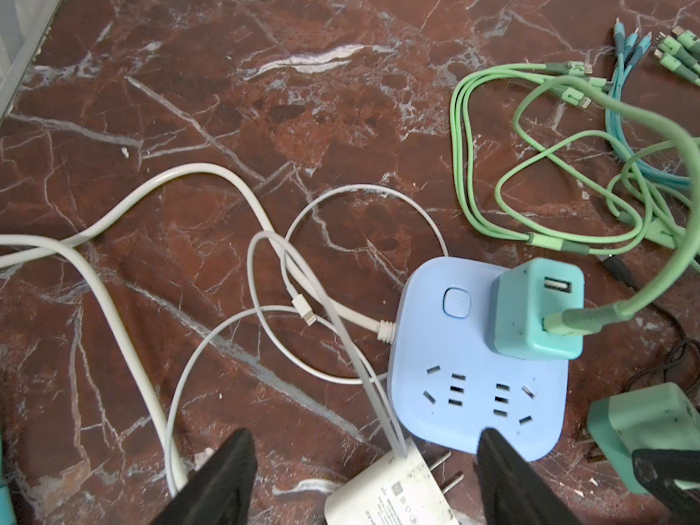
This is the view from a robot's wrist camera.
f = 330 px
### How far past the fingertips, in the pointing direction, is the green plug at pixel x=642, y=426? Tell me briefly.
5.6 cm along the approach axis.

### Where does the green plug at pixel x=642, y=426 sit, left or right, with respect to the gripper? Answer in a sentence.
That's right.

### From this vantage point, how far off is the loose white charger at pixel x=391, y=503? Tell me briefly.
Roughly 17.4 cm from the viewpoint.

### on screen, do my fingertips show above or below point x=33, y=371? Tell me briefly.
The fingertips appear below point x=33, y=371 in the photo.

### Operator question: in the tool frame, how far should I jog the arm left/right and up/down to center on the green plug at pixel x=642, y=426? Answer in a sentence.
You'd move 14.7 cm right and 6.4 cm down.

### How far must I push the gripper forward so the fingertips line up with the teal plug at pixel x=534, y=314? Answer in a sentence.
I'd say 5.8 cm.

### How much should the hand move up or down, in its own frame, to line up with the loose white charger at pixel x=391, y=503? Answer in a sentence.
That's 9.7 cm down, gripper frame.

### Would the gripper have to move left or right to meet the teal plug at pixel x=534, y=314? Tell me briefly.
Easy: right.

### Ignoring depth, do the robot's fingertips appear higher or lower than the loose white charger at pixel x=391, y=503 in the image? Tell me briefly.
In the image, the robot's fingertips appear higher than the loose white charger at pixel x=391, y=503.

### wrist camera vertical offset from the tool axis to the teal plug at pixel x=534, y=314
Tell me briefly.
Just 0.2 cm up.

